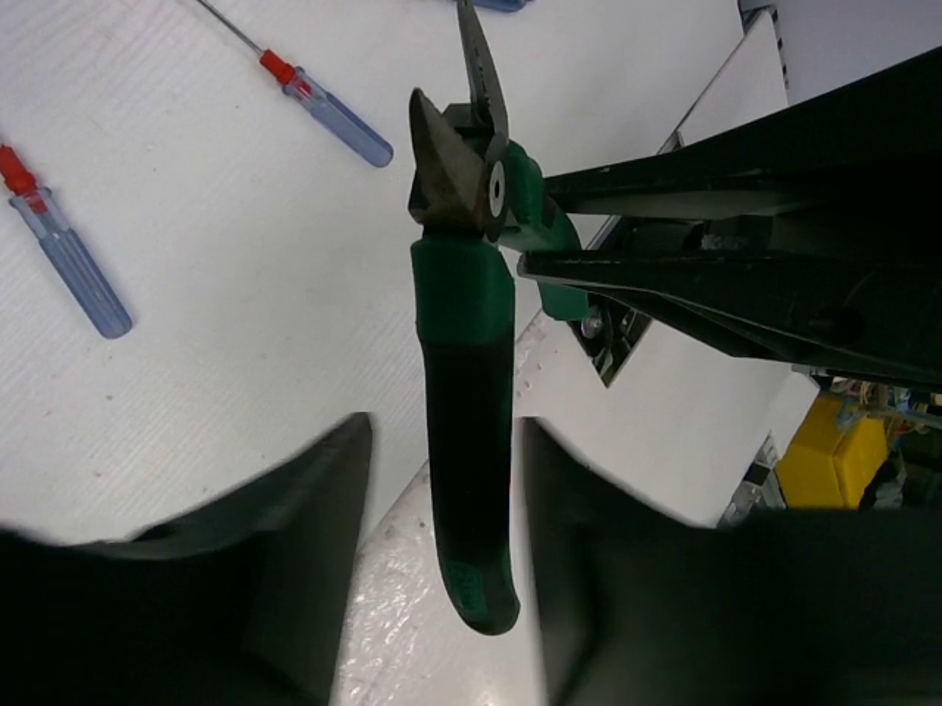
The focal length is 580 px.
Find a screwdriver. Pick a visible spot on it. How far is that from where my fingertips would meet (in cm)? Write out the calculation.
Where the fingertips would meet: pixel (444, 427), depth: about 14.9 cm
Screwdriver: pixel (61, 241), depth: about 23.9 cm
Forward = object depth - fingertip depth = 23.9 - 14.9 = 9.0 cm
Right of the fingertips: about -16.5 cm
Down from the fingertips: about -6.7 cm
Total distance = sqrt(forward^2 + right^2 + down^2) = sqrt(9.0^2 + (-16.5)^2 + (-6.7)^2) = 20.0 cm
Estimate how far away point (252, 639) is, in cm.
6.9
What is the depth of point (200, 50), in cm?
26.3
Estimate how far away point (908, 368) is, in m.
0.105
